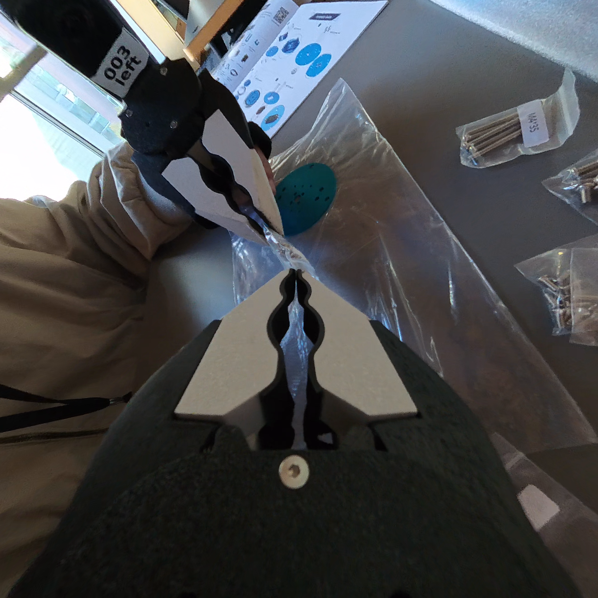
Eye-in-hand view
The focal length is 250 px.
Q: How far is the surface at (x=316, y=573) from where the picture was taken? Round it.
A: around 4 cm
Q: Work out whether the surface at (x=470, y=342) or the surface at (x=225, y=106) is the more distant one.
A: the surface at (x=225, y=106)
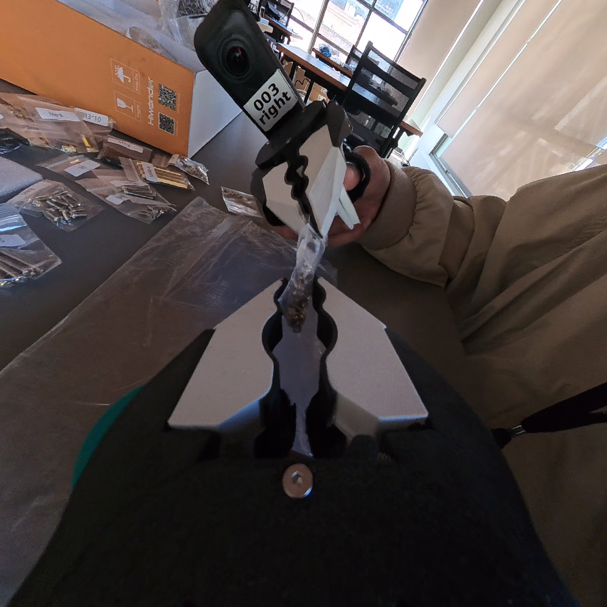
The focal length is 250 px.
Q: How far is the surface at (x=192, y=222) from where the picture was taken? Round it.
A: around 24 cm
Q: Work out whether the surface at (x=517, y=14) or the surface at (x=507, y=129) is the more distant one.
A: the surface at (x=517, y=14)
